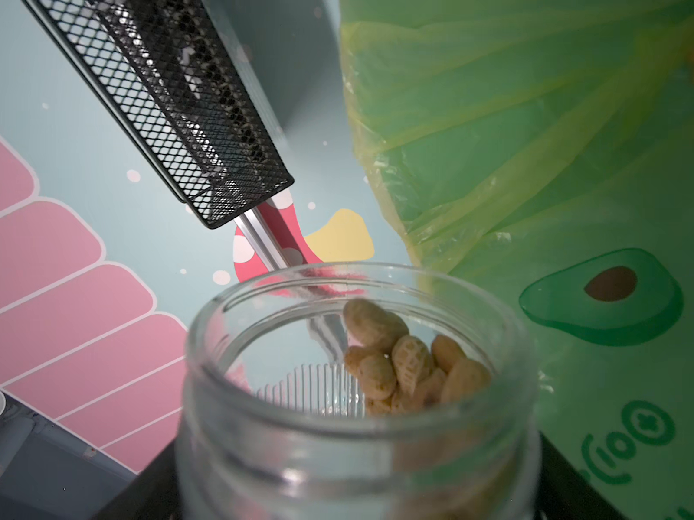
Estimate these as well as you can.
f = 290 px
viewer distance to the spot at (407, 49) ... 12.3 cm
the spot at (613, 484) depth estimate ... 10.3 cm
depth of the spot at (525, 481) ... 7.0 cm
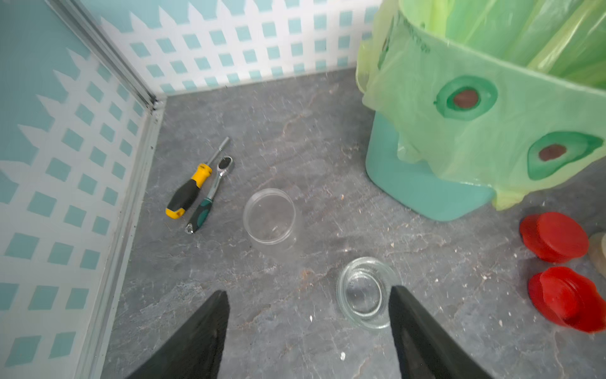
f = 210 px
viewer distance to the ratchet located at (210, 196) ... 39.6 cm
the yellow-handled screwdriver located at (188, 191) depth estimate ... 38.8 cm
depth of the spot at (263, 145) ... 45.2 cm
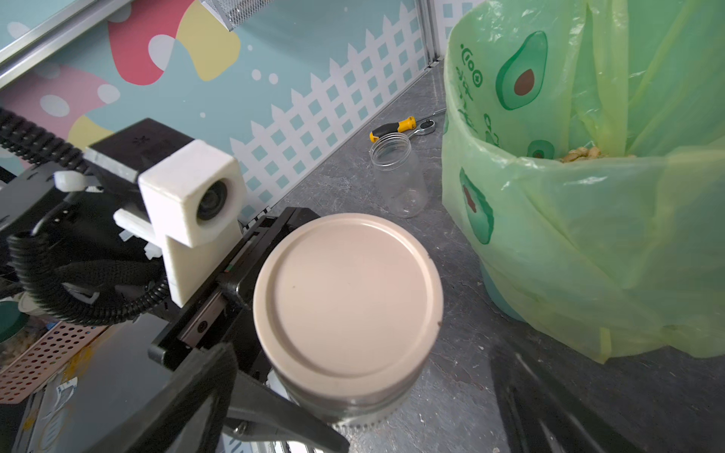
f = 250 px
viewer distance to the flat beige lid located at (346, 298) ... 11.1 cm
the spot at (180, 303) depth estimate ... 13.8 cm
depth of the spot at (250, 31) ... 51.7 cm
